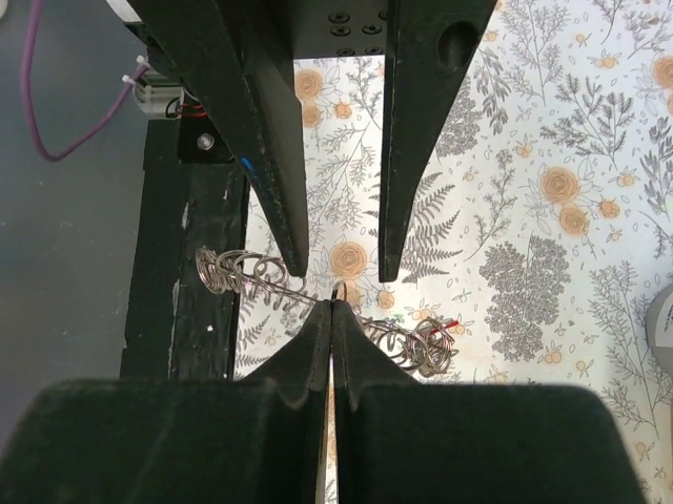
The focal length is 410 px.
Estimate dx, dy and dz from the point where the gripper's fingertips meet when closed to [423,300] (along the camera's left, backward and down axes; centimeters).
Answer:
(-9.0, -27.8, 2.7)

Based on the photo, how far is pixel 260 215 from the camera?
0.459 meters

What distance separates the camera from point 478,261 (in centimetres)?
42.9

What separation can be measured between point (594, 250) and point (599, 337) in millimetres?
88

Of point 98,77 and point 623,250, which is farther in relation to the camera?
point 98,77

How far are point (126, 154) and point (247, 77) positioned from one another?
0.464m

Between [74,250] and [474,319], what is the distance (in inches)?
17.84

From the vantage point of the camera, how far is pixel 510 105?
0.458m

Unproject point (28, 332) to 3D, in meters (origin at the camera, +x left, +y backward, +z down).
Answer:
(0.347, -0.461, 0.085)

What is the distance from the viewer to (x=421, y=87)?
9.3 centimetres

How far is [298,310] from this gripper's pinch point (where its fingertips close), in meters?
0.292

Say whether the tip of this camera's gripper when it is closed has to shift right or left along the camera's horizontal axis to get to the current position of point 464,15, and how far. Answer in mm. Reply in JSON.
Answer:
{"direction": "right", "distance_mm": 26}

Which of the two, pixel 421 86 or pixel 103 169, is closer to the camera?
pixel 421 86

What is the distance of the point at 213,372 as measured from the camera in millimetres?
433

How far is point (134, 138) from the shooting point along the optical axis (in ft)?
1.618

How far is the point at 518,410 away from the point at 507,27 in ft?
1.820

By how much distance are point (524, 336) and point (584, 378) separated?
0.068m

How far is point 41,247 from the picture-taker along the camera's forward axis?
0.478m

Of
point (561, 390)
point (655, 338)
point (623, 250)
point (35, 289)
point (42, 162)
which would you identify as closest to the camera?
point (561, 390)

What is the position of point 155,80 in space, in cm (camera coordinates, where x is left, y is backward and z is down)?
(22.3, -50.3, -21.7)

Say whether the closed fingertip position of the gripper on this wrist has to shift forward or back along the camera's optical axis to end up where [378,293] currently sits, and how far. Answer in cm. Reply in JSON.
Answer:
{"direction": "forward", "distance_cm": 28.3}

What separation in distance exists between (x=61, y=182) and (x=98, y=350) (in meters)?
0.209

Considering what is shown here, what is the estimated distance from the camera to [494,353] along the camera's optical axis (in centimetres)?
41.1

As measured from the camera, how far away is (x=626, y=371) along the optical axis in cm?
39.7

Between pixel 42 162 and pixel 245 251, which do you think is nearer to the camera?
pixel 245 251

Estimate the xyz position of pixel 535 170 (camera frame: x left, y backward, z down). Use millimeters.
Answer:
(-214, -442, -93)

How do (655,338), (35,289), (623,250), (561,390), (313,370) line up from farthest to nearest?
(35,289) → (623,250) → (655,338) → (313,370) → (561,390)
